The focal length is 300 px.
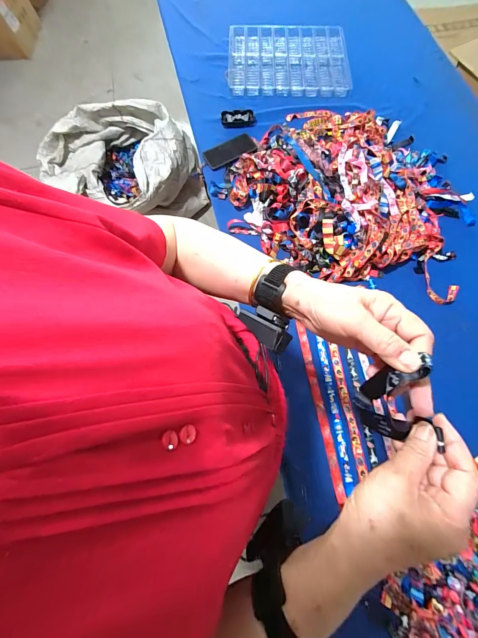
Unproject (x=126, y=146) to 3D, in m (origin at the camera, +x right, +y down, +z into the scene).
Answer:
(-0.597, -0.946, 1.525)

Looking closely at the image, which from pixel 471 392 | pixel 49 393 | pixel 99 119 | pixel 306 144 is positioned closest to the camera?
pixel 49 393

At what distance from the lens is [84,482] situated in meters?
0.176

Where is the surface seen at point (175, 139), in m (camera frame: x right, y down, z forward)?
(-0.287, -0.843, 1.287)

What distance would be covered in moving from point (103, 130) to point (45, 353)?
1712 mm

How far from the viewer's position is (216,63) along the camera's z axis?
3.180 ft

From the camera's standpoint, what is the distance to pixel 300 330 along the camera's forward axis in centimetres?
75.8

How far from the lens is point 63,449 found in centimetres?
17.2

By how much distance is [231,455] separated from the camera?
0.823 ft

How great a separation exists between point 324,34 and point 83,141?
124.8 cm

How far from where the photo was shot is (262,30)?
986mm

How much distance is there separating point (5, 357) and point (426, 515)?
305 millimetres

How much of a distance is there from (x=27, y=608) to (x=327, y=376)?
65.2cm

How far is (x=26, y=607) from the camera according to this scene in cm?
15.8

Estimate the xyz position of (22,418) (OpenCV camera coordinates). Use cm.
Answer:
(-10.6, 4.6, 16.5)

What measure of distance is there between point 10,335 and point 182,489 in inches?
5.39

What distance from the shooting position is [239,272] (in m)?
0.359

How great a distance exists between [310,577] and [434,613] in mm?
565

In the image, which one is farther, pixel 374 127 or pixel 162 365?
pixel 374 127

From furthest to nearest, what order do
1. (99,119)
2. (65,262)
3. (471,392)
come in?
(99,119) > (471,392) > (65,262)

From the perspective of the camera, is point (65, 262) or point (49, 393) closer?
point (49, 393)

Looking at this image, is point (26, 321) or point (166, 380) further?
point (166, 380)

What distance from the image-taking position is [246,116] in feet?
2.965
